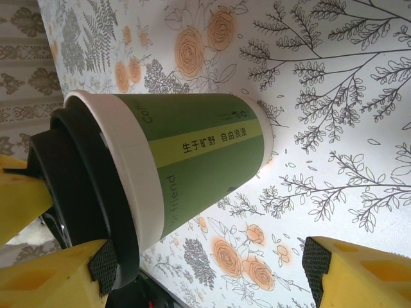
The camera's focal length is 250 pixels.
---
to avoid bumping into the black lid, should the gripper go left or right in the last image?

right

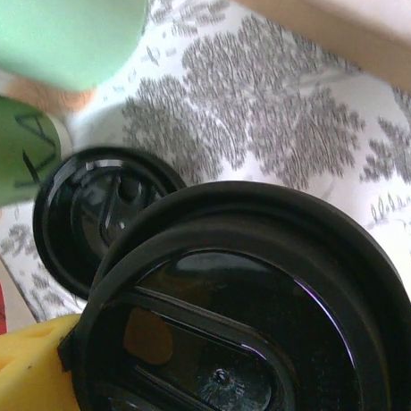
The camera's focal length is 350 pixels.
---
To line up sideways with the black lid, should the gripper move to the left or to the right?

left

